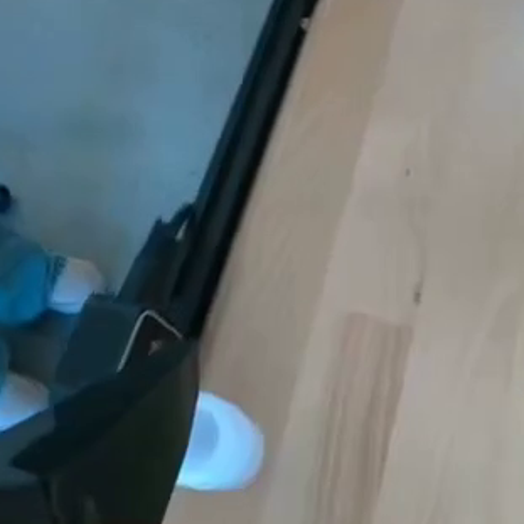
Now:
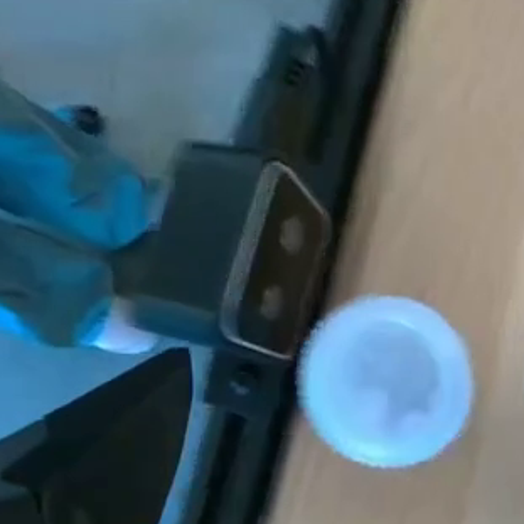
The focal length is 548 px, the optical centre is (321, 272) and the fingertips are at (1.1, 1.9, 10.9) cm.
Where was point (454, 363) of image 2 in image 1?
[233, 441]
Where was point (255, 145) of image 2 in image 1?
[134, 299]
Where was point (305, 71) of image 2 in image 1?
[175, 243]
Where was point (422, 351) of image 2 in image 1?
[211, 431]
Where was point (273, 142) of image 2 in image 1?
[147, 298]
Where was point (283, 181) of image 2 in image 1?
[152, 321]
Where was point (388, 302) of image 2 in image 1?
[210, 398]
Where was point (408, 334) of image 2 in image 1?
[210, 420]
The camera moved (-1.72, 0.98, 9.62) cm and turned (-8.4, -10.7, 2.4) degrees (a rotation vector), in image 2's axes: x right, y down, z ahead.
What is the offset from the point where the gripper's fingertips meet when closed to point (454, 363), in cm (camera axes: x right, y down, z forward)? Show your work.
Same point in image 1: (233, 441)
Lens distortion: small
With the camera's turn undone = (233, 441) rotated by (8.4, 10.7, -2.4) degrees = (343, 356)
Disparity in x = 343 − 454 = -111 px
Pixels from centre = 343 − 321 = 22 px
Depth = (focal length × move right − pixels from centre × move ahead) ÷ disparity = (548 × (-1.72) − 22 × 9.62) ÷ (-111) = (-942.56 − 211.64) ÷ (-111) = -1154.2 ÷ (-111) = 10.4 cm
Right of the camera = (x − centre x) × depth ÷ focal length = (454 − 321) × 10.4 ÷ 548 = 2.5 cm
Down from the camera = (y − centre y) × depth ÷ focal length = (363 − 272) × 10.4 ÷ 548 = 1.7 cm
From the fingertips = (right, down, depth) − fingertips = (2.5, 1.7, 10.4) − (1.1, 1.9, 10.9) = (1.4, -0.2, -0.5) cm
Would closing now pinch that exact spot? yes
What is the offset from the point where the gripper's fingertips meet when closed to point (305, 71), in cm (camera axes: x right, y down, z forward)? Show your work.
Same point in image 1: (175, 243)
Lens distortion: small
With the camera's turn undone = (175, 243) rotated by (8.4, 10.7, -2.4) degrees = (276, 167)
Disparity in y = 167 − 71 = 96 px
Pixels from centre = 167 − 272 = -105 px
Depth = (focal length × move down − pixels from centre × move ahead) ÷ disparity = (548 × 0.98 − (-105) × 9.62) ÷ 96 = (537.04 − (-1010.1)) ÷ 96 = 1547.14 ÷ 96 = 16.1 cm
Right of the camera = (x − centre x) × depth ÷ focal length = (305 − 321) × 16.1 ÷ 548 = -0.5 cm
Down from the camera = (y − centre y) × depth ÷ focal length = (71 − 272) × 16.1 ÷ 548 = -5.9 cm
From the fingertips = (right, down, depth) − fingertips = (-0.5, -5.9, 16.1) − (1.1, 1.9, 10.9) = (-1.6, -7.8, 5.2) cm
Would closing now pinch that exact spot? no
